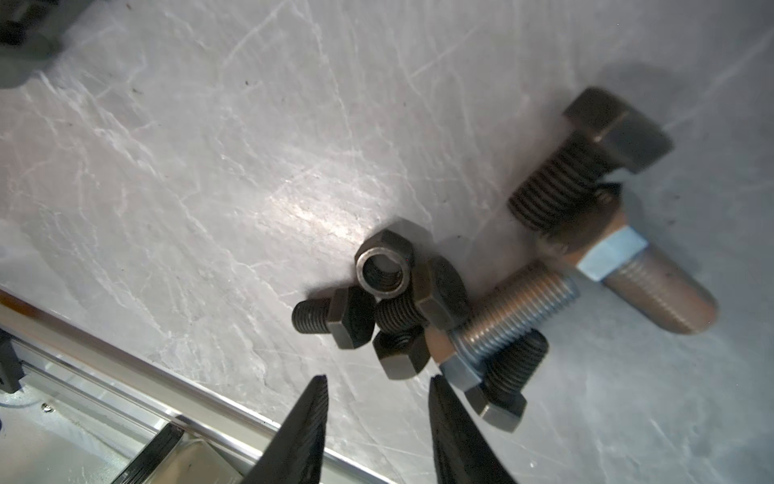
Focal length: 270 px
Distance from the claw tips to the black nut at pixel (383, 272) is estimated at 3.9 centimeters.
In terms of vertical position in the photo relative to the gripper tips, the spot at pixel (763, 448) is further down.
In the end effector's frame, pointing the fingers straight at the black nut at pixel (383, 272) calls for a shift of 0.3 centimeters to the right and 2.6 centimeters up.
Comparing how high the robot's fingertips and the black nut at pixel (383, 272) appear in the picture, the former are lower.
